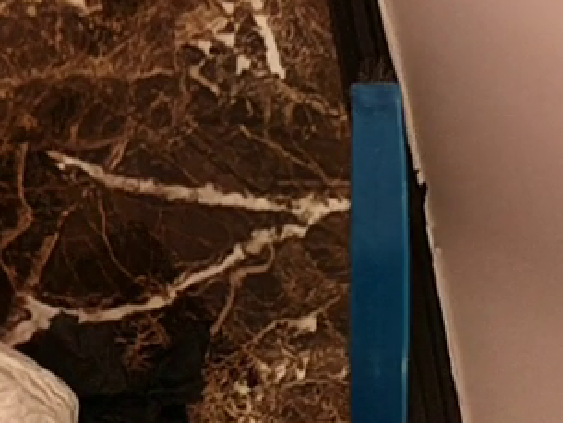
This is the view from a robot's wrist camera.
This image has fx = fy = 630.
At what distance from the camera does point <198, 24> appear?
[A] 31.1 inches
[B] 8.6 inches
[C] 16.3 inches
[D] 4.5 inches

[B] 8.6 inches

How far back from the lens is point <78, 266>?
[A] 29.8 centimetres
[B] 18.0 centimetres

[B] 18.0 centimetres

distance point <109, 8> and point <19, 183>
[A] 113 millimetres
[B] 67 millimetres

[B] 67 millimetres

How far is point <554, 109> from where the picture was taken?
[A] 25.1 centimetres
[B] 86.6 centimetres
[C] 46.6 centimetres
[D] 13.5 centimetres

[A] 25.1 centimetres

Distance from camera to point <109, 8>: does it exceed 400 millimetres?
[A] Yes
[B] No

[B] No

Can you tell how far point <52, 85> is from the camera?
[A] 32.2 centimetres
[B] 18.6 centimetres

[B] 18.6 centimetres

